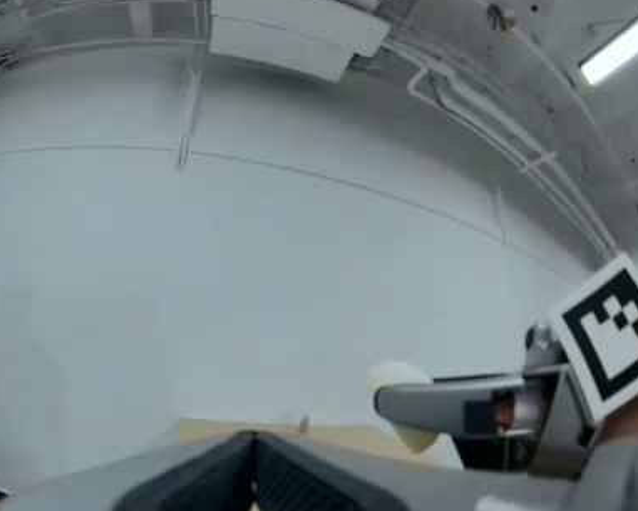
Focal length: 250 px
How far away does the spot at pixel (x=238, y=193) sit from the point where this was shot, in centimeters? 122 cm
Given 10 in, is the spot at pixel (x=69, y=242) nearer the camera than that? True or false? false
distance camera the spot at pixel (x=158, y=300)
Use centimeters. 90 cm
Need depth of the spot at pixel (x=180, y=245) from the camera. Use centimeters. 102 cm
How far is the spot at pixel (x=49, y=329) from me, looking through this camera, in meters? 0.64 m
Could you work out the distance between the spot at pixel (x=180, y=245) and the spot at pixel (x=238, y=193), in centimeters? 39 cm
